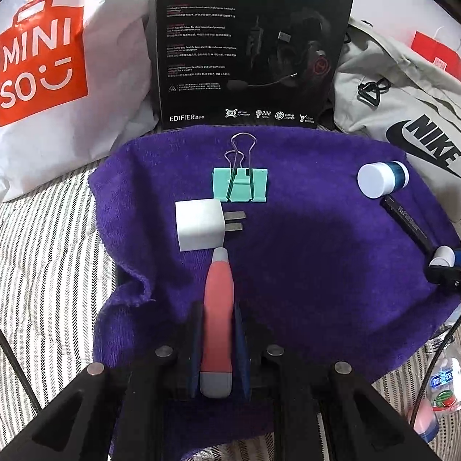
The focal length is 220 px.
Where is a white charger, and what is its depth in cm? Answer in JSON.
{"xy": [203, 224], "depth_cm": 12.9}
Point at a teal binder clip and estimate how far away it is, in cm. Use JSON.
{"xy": [235, 183], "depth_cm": 16.3}
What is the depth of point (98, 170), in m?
0.147
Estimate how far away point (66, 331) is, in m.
0.120
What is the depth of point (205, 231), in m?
0.130
